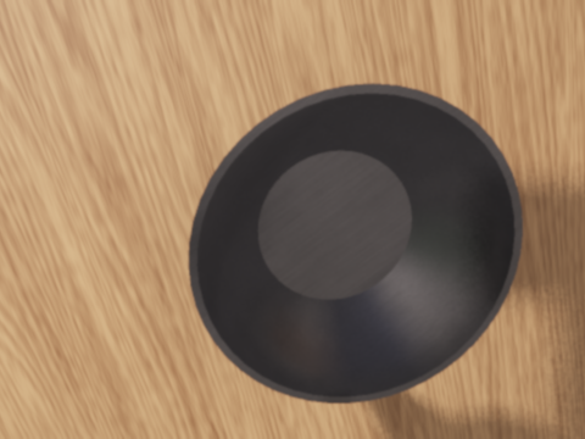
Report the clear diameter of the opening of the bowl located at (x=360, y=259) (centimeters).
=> 10.6
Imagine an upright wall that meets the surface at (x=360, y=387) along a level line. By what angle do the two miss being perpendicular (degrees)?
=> 67
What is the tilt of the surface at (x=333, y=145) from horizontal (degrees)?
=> 47
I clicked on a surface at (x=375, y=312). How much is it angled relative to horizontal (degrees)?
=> 49
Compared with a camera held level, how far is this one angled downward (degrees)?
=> 70
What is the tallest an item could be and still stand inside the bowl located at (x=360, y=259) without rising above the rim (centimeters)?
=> 3.2
